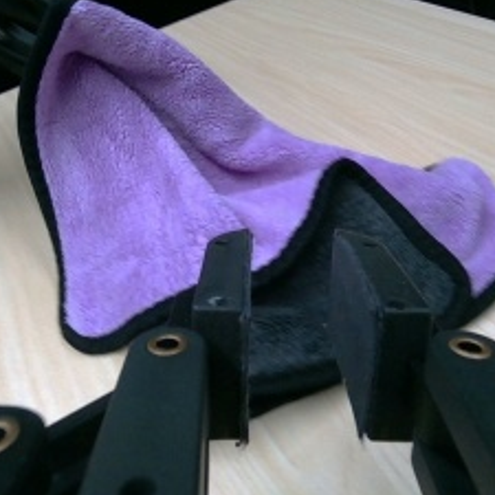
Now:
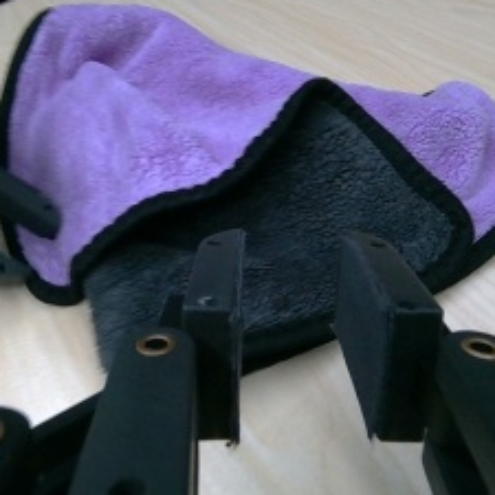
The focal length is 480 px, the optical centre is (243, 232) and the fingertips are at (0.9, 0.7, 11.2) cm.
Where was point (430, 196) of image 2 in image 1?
[434, 258]
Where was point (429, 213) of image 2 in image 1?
[433, 272]
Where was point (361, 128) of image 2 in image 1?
[375, 198]
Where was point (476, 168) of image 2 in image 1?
[473, 235]
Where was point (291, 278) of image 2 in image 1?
[318, 325]
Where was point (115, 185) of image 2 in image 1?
[171, 253]
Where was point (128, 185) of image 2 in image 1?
[187, 261]
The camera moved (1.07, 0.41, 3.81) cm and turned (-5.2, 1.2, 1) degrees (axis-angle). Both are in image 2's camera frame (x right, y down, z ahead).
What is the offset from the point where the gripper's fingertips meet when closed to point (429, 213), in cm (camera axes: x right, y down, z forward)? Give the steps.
Same point in image 1: (433, 272)
Lens distortion: small
Without the rotation = (433, 272) rotated by (5.2, -1.2, -1) degrees = (421, 225)
Shift in y = 225 - 213 = 12 px
Pixels from centre = 225 - 232 = -7 px
Depth = (focal length * move down - pixels from centre * move ahead) / shift = (480 * 0.41 - (-7) * 3.81) / 12 = (196.8 - (-26.67)) / 12 = 223.47 / 12 = 18.6 cm
Right of the camera = (x - centre x) * depth / focal length = (429 - 243) * 18.6 / 480 = 7.2 cm
Down from the camera = (y - centre y) * depth / focal length = (213 - 232) * 18.6 / 480 = -0.7 cm
Offset = (right, down, depth) - fingertips = (7.2, -0.7, 18.6) - (0.9, 0.7, 11.2) = (6.3, -1.4, 7.4) cm
Between the fingers? no
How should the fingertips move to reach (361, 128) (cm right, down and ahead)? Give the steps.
Same point in image 1: (375, 198)
Lens distortion: small
Without the rotation = (375, 198) rotated by (5.2, -1.2, -1) degrees = (365, 152)
Shift in y = 152 - 128 = 24 px
Pixels from centre = 152 - 232 = -80 px
Depth = (focal length * move down - pixels from centre * move ahead) / shift = (480 * 0.41 - (-80) * 3.81) / 24 = (196.8 - (-304.8)) / 24 = 501.6 / 24 = 20.9 cm
Right of the camera = (x - centre x) * depth / focal length = (361 - 243) * 20.9 / 480 = 5.1 cm
Down from the camera = (y - centre y) * depth / focal length = (128 - 232) * 20.9 / 480 = -4.5 cm
Offset = (right, down, depth) - fingertips = (5.1, -4.5, 20.9) - (0.9, 0.7, 11.2) = (4.2, -5.2, 9.7) cm
Between the fingers? no
